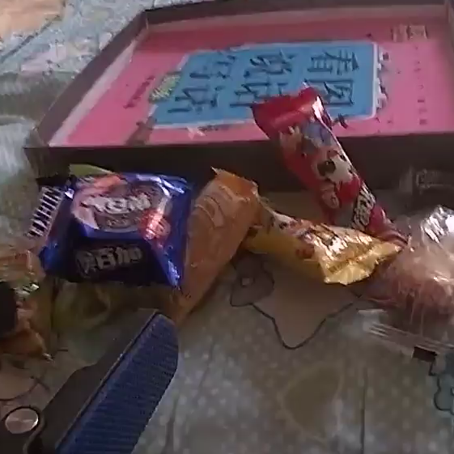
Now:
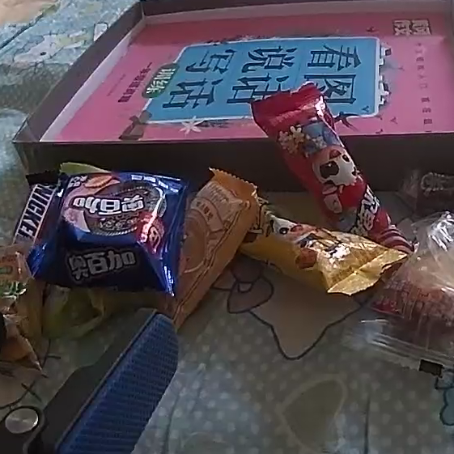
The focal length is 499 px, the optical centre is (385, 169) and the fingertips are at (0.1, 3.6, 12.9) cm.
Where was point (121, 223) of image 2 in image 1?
[128, 220]
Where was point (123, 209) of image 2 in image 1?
[130, 207]
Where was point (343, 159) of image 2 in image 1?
[340, 158]
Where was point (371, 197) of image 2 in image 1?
[367, 194]
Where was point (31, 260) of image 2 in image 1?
[43, 256]
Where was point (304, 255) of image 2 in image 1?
[303, 248]
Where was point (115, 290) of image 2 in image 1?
[121, 285]
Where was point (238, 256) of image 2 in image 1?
[240, 251]
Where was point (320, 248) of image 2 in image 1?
[318, 242]
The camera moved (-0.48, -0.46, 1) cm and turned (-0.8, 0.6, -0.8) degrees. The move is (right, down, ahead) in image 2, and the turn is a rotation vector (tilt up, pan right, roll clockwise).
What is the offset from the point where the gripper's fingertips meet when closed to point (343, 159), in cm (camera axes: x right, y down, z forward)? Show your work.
In image 1: (340, 158)
Lens distortion: small
Without the rotation = (340, 158) rotated by (0.8, -0.6, 0.8) degrees = (335, 150)
Parallax in y = 150 - 159 = -9 px, too small to triangulate
Estimated depth ~ 22.4 cm
Right of the camera = (x - centre x) * depth / focal length = (343 - 385) * 22.4 / 499 = -1.9 cm
Down from the camera = (y - centre y) * depth / focal length = (159 - 169) * 22.4 / 499 = -0.4 cm
From the fingertips = (right, down, depth) - fingertips = (-1.9, -0.4, 22.4) - (0.1, 3.6, 12.9) = (-2.0, -4.0, 9.5) cm
Is that point where the fingertips would close? no
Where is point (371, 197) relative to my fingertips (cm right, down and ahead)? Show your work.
In image 1: (367, 194)
Lens distortion: small
Without the rotation = (367, 194) rotated by (0.8, -0.6, 0.8) degrees = (361, 187)
Parallax in x = 361 - 371 = -10 px
Pixels from centre = 361 - 385 = -24 px
Depth = (focal length * move right - pixels from centre * move ahead) / parallax = (499 * (-0.48) - (-24) * 1) / (-10) = (-239.52 - (-24)) / (-10) = -215.52 / (-10) = 21.6 cm
Right of the camera = (x - centre x) * depth / focal length = (371 - 385) * 21.6 / 499 = -0.6 cm
Down from the camera = (y - centre y) * depth / focal length = (197 - 169) * 21.6 / 499 = 1.2 cm
From the fingertips = (right, down, depth) - fingertips = (-0.6, 1.2, 21.6) - (0.1, 3.6, 12.9) = (-0.7, -2.4, 8.7) cm
Is that point where the fingertips would close? no
